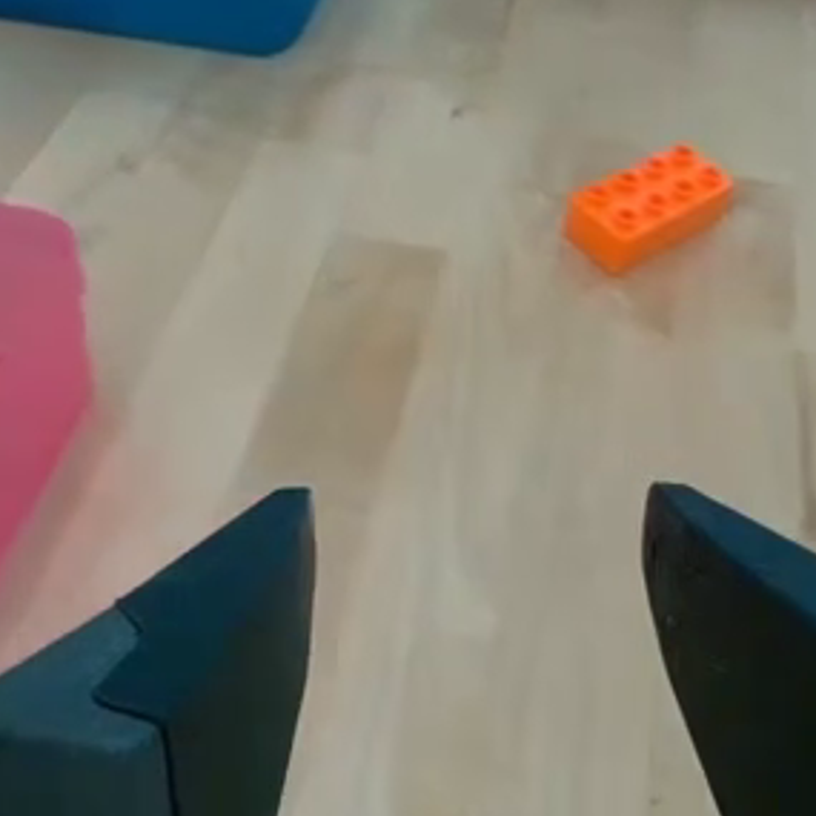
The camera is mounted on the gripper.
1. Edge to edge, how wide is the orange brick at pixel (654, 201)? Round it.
3 centimetres
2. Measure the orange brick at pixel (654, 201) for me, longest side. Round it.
7 centimetres
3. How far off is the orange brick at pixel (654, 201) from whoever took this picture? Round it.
37 centimetres
